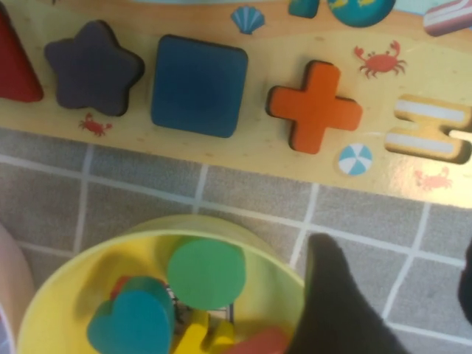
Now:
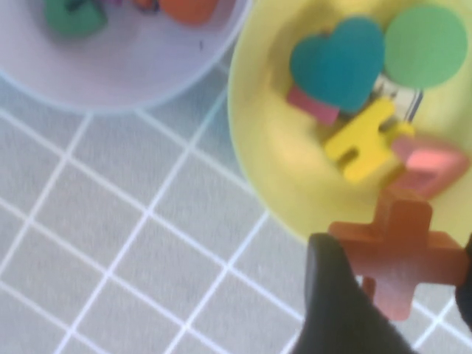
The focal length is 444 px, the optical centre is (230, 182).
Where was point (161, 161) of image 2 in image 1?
out of view
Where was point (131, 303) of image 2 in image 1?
out of view
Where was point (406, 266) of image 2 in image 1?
out of view
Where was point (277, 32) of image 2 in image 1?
[73, 302]
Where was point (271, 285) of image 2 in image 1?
out of view
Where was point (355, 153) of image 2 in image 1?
out of view
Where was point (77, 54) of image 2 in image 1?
out of view
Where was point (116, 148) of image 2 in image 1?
out of view
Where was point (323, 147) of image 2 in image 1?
out of view
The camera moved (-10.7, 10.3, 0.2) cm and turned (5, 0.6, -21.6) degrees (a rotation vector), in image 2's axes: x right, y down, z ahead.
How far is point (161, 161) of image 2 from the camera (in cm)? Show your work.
Same point in image 1: out of view, so can't triangulate
Depth ≈ 21.8 cm
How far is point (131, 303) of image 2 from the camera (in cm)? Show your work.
Same point in image 1: out of view, so can't triangulate
Depth ≈ 23.3 cm
